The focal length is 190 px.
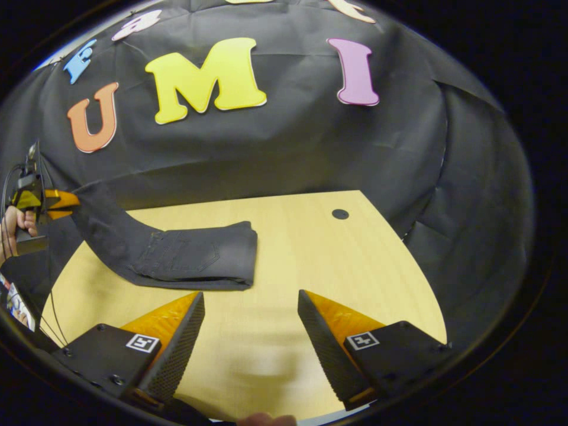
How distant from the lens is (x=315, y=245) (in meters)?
0.509

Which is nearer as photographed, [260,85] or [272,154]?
[260,85]

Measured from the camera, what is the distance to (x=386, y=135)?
57.5 centimetres

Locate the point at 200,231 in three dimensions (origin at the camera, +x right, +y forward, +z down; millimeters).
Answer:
(-234, 494, 60)

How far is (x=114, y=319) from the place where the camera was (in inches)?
9.67

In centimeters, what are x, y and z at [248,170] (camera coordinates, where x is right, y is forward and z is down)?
(-12.4, 66.4, -17.7)

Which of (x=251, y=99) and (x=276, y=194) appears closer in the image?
(x=251, y=99)

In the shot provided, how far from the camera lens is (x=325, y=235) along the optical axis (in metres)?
0.539

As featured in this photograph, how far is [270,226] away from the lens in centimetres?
59.0

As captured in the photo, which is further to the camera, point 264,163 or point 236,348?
point 264,163

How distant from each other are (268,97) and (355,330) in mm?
635

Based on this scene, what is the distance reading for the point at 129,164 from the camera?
0.577 metres

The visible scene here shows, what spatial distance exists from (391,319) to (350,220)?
0.371 m

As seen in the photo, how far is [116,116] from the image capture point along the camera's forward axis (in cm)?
43.3

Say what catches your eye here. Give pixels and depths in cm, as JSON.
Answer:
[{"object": "table", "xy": [343, 266], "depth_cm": 43.7}, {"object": "folded jeans", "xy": [192, 260], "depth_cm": 39.7}]

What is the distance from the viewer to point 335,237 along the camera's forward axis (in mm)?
528

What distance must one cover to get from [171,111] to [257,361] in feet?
2.714

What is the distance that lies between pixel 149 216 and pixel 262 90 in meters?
0.736
